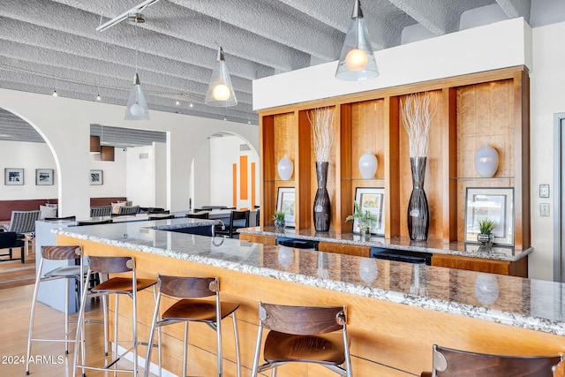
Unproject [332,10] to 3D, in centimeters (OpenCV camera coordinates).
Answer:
(44, -158, 359)

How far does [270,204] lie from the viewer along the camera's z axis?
525cm

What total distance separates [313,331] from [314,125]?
11.4ft

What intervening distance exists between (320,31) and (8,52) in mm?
3589

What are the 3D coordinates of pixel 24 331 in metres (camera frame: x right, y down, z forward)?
(-2.60, 1.44, 4.08)

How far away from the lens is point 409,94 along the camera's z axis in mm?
4070

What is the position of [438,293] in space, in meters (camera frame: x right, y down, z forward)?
(0.59, 0.40, 1.55)

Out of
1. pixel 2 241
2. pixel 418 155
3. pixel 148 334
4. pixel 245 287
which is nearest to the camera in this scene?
pixel 245 287

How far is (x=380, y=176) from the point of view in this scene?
14.3ft

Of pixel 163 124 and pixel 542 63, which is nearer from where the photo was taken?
pixel 542 63

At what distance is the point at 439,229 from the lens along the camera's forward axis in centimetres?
392

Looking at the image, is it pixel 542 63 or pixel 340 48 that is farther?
pixel 340 48

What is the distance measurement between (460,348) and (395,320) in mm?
254

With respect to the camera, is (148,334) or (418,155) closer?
(148,334)

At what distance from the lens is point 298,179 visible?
4.77 metres

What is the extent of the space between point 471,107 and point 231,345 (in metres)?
2.97

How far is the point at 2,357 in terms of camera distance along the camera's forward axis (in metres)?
3.49

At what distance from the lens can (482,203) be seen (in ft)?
12.0

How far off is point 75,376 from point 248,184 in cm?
884

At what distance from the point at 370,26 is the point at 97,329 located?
4142 mm

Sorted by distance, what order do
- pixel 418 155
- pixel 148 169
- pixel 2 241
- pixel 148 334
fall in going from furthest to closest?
pixel 148 169
pixel 2 241
pixel 418 155
pixel 148 334

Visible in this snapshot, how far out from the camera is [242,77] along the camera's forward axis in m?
5.77

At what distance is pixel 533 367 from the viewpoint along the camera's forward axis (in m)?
1.19
